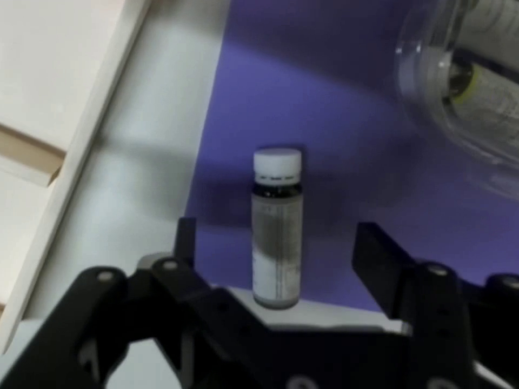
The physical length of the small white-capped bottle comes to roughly 8.4 cm.
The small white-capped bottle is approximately 2.5 cm in width.
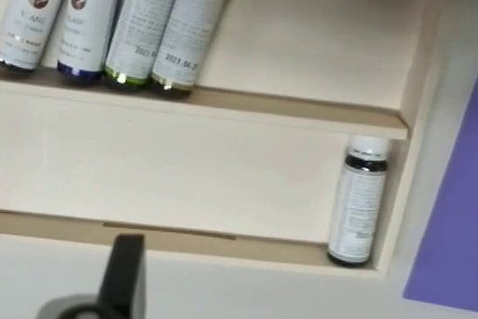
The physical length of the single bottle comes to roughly 7.7 cm.
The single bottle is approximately 2.4 cm in width.
